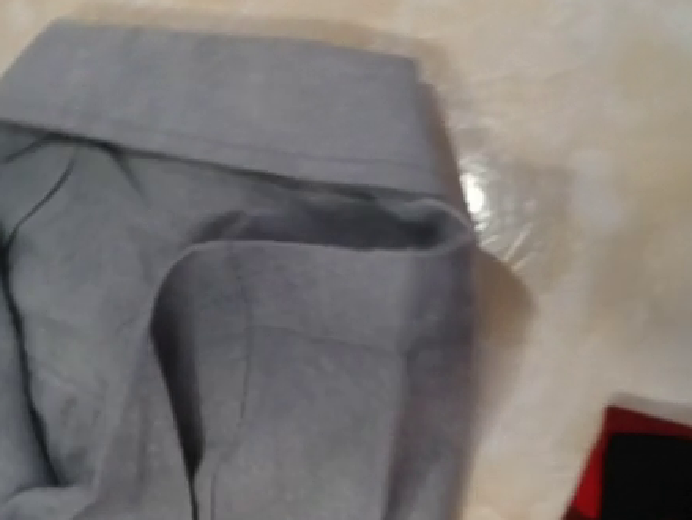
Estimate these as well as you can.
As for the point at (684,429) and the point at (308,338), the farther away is the point at (308,338).
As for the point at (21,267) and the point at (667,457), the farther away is the point at (21,267).
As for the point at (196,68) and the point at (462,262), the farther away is the point at (196,68).
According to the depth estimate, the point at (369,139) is 23.6 cm from the camera.
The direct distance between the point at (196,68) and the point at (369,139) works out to 6.8 cm.
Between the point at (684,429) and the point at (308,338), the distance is 10.7 cm.
